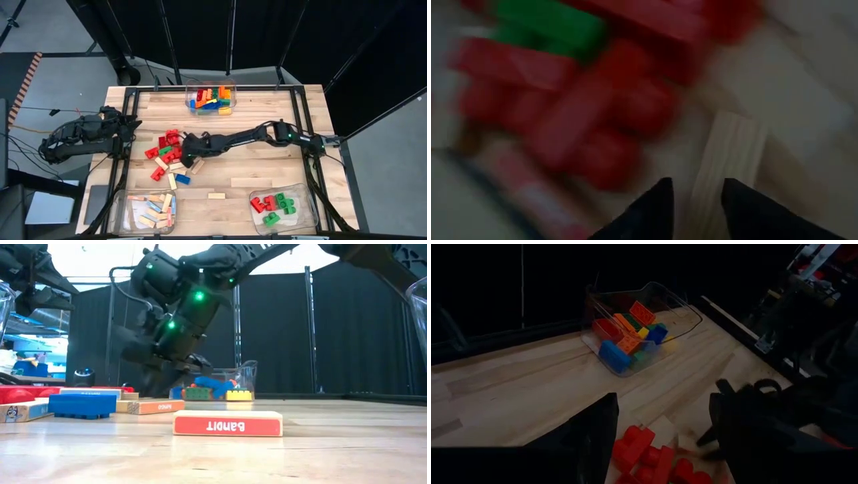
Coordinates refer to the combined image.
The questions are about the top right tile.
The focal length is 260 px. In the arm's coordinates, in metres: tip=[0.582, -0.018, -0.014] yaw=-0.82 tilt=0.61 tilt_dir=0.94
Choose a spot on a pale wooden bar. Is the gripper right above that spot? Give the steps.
Pale wooden bar: at (726, 151)
Going straight down, the gripper lands at: (701, 188)
Gap right in the picture ≈ 0.011 m
Gap up in the picture ≈ 0.015 m
Picture right, in the arm's axes = (cos(yaw), sin(yaw)) = (cos(-0.82), sin(-0.82)) = (0.682, -0.731)
Picture up, in the arm's axes = (-sin(yaw), cos(yaw)) = (0.731, 0.682)
Move = gap right * picture right + gap up * picture up = 0.011 * (0.682, -0.731) + 0.015 * (0.731, 0.682) = (0.018, 0.002) m
New position = tip + move = (0.582, -0.018) + (0.018, 0.002) = (0.600, -0.016) m
Distance to move = sqrt(0.018^2 + 0.002^2) = 0.018 m
Lined up (within 0.02 m)? 0.018 < 0.02, so yes
